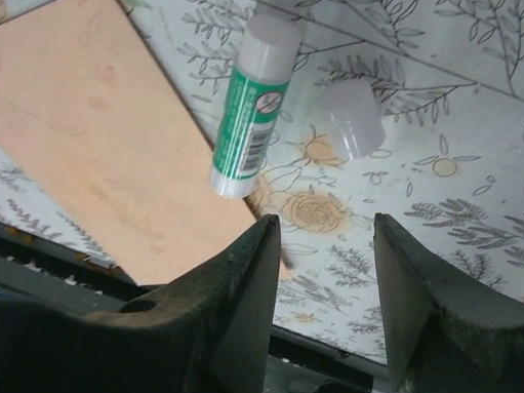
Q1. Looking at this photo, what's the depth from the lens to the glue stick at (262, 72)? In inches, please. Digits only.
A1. 5.4

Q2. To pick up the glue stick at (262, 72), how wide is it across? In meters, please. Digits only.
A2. 0.018

